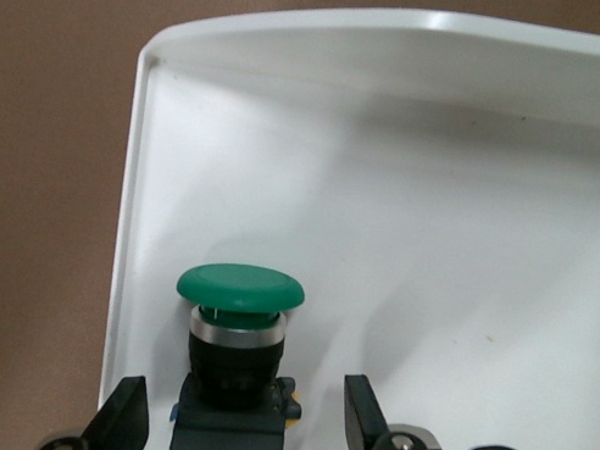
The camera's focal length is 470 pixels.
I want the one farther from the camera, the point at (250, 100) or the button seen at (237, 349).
The point at (250, 100)

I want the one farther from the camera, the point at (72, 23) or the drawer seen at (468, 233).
The point at (72, 23)

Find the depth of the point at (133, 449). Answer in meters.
Around 0.138 meters

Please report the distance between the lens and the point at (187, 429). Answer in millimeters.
Around 132 millimeters

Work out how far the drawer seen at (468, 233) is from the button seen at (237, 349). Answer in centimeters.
Around 9.2 centimeters

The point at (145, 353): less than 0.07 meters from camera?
No

